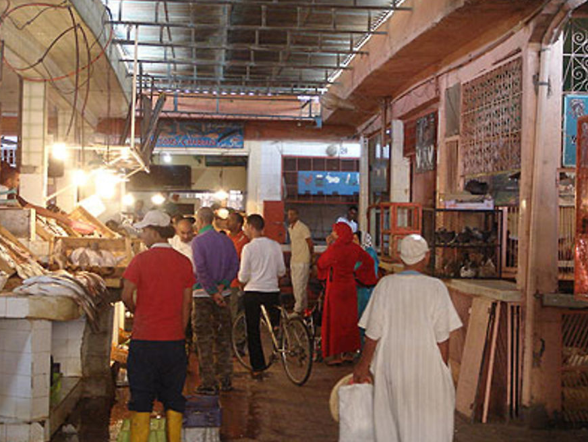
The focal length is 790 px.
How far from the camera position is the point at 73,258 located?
8.43 m

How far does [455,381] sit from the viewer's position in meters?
8.20

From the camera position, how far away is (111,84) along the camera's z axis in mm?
11235

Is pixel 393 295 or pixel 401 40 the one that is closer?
pixel 393 295

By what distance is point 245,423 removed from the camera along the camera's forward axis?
23.3ft

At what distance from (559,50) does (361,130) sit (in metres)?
9.43

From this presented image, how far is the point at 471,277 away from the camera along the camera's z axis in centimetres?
854

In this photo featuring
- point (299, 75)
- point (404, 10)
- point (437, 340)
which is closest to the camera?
point (437, 340)

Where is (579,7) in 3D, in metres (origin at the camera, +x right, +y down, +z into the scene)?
(2.67, -2.00, 7.36)

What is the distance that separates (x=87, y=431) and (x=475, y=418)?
3468 millimetres

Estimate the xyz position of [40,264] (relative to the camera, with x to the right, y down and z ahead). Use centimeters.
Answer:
(-259, 45, 807)

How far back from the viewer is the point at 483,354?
7.23m

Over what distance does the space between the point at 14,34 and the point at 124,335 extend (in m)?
4.56

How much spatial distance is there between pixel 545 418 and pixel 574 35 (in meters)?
3.57

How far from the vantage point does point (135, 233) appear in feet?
43.5

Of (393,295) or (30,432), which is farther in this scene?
(30,432)

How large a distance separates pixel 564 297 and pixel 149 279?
3699 millimetres

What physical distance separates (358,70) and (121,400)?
6173 millimetres

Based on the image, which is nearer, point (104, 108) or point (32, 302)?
point (32, 302)

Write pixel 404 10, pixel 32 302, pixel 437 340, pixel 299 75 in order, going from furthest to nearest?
pixel 299 75 > pixel 404 10 > pixel 32 302 > pixel 437 340

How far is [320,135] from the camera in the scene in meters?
18.5

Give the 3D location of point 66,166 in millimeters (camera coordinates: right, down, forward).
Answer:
(-3891, -934, 13464)

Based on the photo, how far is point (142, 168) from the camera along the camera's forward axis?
12.4m
